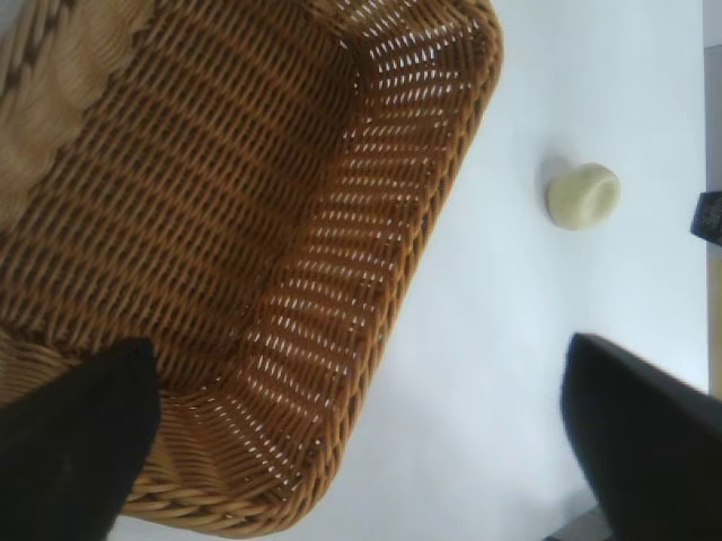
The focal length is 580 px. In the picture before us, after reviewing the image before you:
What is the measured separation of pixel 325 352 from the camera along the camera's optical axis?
0.293 metres

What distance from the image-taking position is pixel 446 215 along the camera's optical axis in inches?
16.77

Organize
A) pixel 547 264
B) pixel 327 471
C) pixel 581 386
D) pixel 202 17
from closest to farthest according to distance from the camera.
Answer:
1. pixel 581 386
2. pixel 327 471
3. pixel 202 17
4. pixel 547 264

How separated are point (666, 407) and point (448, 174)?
8.79 inches

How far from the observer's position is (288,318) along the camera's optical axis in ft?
1.046

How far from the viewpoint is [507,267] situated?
0.471 m

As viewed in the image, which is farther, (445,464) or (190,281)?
(445,464)

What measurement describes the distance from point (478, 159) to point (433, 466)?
9.17 inches

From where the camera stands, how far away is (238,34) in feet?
1.038

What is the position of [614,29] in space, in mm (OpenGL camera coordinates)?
(226, 208, -539)

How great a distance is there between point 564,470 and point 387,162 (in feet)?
1.205

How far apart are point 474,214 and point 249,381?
0.715ft

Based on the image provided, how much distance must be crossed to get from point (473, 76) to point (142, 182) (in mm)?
182

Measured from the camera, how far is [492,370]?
1.541 feet

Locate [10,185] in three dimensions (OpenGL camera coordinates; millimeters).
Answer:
(-160, 31, -263)

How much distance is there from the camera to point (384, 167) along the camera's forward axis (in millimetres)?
329

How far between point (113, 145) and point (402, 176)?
0.481 ft

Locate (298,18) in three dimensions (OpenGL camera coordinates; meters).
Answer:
(-0.040, 0.136, -0.336)

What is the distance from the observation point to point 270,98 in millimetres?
330

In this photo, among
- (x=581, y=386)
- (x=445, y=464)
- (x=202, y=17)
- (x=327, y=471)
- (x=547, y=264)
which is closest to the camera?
(x=581, y=386)

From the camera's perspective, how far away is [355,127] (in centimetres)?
35.7

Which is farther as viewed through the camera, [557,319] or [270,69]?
[557,319]
